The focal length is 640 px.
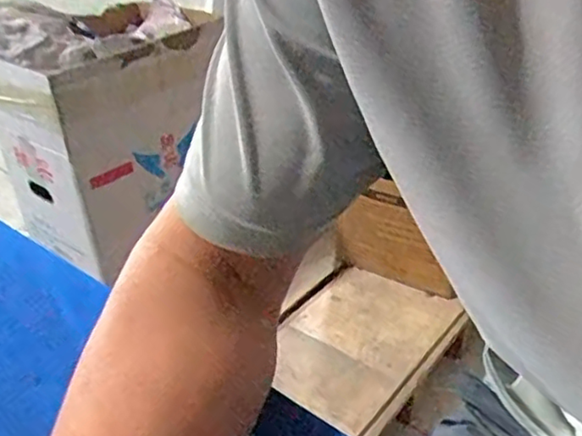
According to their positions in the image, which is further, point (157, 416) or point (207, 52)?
point (207, 52)

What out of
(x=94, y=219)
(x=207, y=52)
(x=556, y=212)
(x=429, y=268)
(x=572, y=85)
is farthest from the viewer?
(x=429, y=268)

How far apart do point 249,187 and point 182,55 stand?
3.047ft

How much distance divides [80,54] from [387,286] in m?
0.771

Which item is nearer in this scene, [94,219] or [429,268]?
[94,219]

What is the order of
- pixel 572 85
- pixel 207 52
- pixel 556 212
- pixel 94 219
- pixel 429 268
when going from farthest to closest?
pixel 429 268, pixel 207 52, pixel 94 219, pixel 556 212, pixel 572 85

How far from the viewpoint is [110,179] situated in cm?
111.3

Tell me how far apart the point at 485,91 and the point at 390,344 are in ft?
3.376

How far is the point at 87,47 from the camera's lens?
1260 mm

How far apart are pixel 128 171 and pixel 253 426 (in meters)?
0.891

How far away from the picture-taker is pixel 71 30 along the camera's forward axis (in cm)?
126.4

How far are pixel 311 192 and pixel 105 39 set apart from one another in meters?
1.110

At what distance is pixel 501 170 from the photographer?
10.24 inches

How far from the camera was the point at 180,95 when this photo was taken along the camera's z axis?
3.942 ft

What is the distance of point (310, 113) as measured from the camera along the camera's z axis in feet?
0.931

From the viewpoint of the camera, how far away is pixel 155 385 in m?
0.276

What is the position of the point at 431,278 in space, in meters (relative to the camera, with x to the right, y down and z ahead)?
(0.295, 0.126, 1.359)

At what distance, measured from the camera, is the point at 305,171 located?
29.6 cm

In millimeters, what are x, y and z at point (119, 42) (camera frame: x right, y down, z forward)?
(-352, -359, 1319)

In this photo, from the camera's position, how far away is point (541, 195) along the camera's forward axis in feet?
0.852

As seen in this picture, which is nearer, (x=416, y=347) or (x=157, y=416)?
(x=157, y=416)

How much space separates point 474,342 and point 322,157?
42.04 inches

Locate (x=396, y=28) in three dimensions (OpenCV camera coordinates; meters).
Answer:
(0.041, -0.073, 0.252)
